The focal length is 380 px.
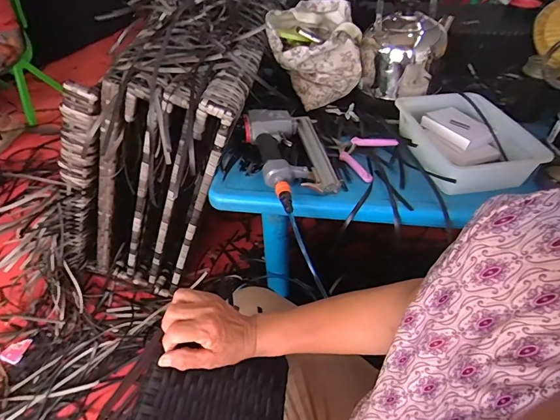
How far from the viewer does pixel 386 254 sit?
50.27 inches

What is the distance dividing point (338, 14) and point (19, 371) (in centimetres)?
122.7

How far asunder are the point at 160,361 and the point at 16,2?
6.725ft

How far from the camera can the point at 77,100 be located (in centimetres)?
74.2

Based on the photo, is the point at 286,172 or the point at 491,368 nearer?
the point at 491,368

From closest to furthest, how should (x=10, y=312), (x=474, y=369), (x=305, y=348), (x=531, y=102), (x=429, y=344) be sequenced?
1. (x=474, y=369)
2. (x=429, y=344)
3. (x=305, y=348)
4. (x=531, y=102)
5. (x=10, y=312)

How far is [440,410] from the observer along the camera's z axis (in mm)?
257

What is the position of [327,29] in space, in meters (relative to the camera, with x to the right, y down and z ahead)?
(0.127, -0.476, 0.992)

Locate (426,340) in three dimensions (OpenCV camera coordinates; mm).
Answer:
(109, 97, 280)

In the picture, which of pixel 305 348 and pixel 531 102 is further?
pixel 531 102

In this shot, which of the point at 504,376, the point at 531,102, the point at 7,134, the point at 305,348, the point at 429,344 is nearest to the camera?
the point at 504,376

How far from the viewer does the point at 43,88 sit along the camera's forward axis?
201.3 centimetres

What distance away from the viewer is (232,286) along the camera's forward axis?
1.17 metres

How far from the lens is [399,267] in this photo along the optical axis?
4.263 ft

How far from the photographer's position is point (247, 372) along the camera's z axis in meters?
0.51

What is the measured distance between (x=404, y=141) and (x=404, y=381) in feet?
1.99

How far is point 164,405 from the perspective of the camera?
0.43 metres

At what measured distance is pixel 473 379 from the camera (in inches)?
9.28

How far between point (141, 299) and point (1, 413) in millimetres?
403

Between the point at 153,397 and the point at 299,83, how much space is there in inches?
29.21

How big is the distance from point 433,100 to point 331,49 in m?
0.26

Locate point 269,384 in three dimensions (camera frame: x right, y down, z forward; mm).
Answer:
(-14, 242, 520)

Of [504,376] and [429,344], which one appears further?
[429,344]
